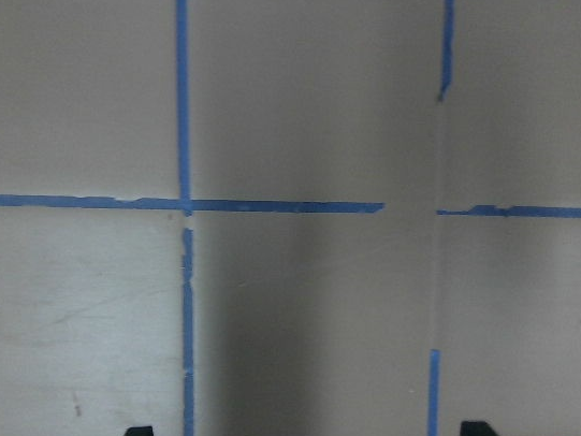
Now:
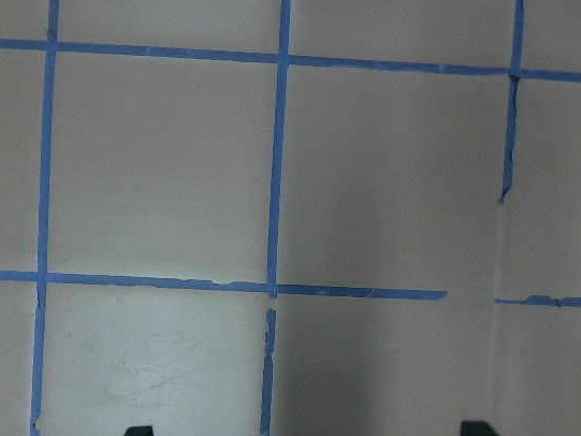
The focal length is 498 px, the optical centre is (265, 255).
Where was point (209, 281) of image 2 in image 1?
[112, 199]
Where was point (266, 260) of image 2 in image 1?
[179, 172]
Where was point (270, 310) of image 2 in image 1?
[185, 230]
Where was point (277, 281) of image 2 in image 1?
[192, 197]
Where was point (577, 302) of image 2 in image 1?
[525, 210]
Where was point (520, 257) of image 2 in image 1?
[464, 162]
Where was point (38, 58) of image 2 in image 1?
out of view
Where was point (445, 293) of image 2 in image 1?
[382, 205]
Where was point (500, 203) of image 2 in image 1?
[439, 101]
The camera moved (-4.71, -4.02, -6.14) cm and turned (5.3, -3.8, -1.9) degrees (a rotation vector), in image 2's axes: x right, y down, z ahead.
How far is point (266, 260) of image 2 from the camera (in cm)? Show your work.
Same point in image 1: (179, 172)
Lens distortion: small
Without the rotation = (179, 172) rotated by (-5.3, 3.8, 1.9) degrees = (215, 217)
Shift in x = 215 - 266 = -51 px
Pixels from centre = 215 - 265 = -50 px
Depth = (focal length * move right - pixels from centre * move ahead) / shift = (498 * (-4.71) - (-50) * (-6.14)) / (-51) = (-2345.58 - 307) / (-51) = -2652.58 / (-51) = 52.0 cm
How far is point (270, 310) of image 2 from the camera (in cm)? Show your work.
Same point in image 1: (185, 230)
Lens distortion: small
Without the rotation = (185, 230) rotated by (-5.3, 3.8, 1.9) degrees = (219, 274)
Shift in x = 219 - 270 = -51 px
Pixels from centre = 219 - 265 = -46 px
Depth = (focal length * move right - pixels from centre * move ahead) / shift = (498 * (-4.71) - (-46) * (-6.14)) / (-51) = (-2345.58 - 282.44) / (-51) = -2628.02 / (-51) = 51.5 cm
